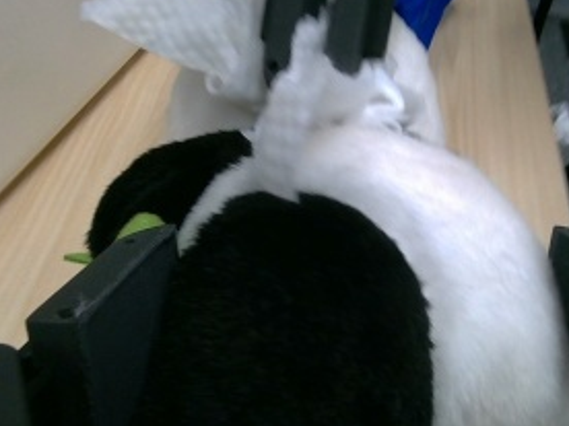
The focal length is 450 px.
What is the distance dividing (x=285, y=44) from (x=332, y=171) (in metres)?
0.04

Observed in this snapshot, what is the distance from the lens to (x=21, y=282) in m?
0.24

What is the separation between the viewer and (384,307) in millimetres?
78

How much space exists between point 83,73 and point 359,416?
0.894 feet

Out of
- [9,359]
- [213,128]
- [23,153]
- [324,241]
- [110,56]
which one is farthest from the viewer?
[110,56]

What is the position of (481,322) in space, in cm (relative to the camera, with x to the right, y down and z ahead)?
(3.6, 2.0, 7.9)

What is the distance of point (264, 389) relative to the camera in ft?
0.26

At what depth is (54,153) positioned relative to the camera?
0.28 m

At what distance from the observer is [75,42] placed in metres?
0.26

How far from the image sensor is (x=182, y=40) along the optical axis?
0.13 meters

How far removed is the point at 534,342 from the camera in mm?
80

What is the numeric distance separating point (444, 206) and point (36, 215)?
244 millimetres

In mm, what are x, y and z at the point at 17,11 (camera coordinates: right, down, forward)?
(-127, -97, 226)

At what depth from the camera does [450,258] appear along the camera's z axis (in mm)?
83

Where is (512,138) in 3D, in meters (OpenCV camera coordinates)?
(0.149, -0.049, 0.281)

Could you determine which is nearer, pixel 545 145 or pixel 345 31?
pixel 345 31

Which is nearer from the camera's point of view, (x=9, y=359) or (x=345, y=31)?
(x=9, y=359)

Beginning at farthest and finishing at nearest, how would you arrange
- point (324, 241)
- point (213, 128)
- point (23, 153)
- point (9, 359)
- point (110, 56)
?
point (110, 56), point (23, 153), point (213, 128), point (324, 241), point (9, 359)

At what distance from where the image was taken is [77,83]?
0.28 meters

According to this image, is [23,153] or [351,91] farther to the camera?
[23,153]

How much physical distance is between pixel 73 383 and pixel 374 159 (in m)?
0.08

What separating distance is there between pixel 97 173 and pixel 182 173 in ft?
0.62

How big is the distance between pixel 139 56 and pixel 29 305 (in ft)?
0.60
